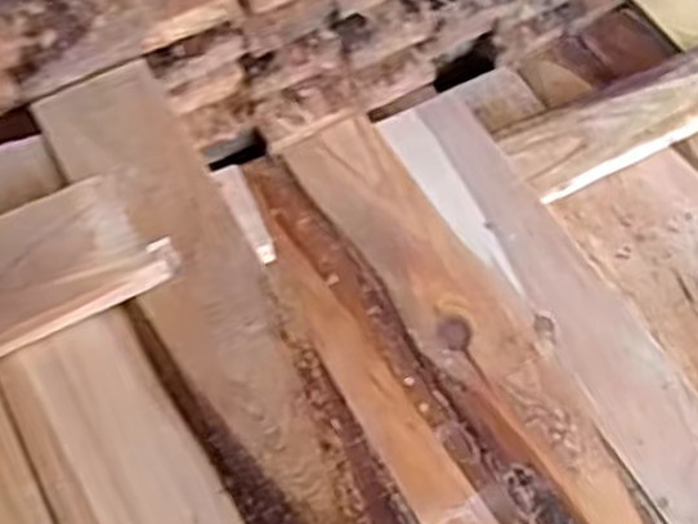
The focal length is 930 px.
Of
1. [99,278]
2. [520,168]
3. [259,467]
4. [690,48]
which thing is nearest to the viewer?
[259,467]

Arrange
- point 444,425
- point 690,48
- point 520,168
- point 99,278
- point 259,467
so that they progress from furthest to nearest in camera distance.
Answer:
1. point 690,48
2. point 520,168
3. point 444,425
4. point 99,278
5. point 259,467

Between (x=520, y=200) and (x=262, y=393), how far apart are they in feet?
0.900

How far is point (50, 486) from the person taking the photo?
19.33 inches

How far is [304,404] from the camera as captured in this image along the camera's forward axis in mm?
493

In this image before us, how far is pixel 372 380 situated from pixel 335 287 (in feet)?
0.249

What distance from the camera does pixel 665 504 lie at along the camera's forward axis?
0.556 m

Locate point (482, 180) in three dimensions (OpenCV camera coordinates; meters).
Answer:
(0.101, -0.061, 0.697)

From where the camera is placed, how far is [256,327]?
51.9cm

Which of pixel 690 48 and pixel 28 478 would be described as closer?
pixel 28 478

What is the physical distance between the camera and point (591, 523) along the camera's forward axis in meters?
0.555

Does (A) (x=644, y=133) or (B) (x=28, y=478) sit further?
(A) (x=644, y=133)

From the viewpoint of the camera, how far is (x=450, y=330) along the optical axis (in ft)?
2.082

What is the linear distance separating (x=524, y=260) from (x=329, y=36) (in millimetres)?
225

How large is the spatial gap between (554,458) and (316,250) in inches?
8.82

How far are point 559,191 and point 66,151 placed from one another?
1.148 feet

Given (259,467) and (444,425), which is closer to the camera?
(259,467)

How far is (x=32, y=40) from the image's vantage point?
584 millimetres

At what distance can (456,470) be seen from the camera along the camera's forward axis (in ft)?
1.915

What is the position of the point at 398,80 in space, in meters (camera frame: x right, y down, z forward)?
(0.041, -0.143, 0.743)

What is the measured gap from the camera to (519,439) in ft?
1.930

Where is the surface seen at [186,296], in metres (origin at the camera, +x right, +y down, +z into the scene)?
(-0.086, 0.019, 0.537)

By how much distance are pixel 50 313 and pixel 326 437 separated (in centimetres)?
15.9
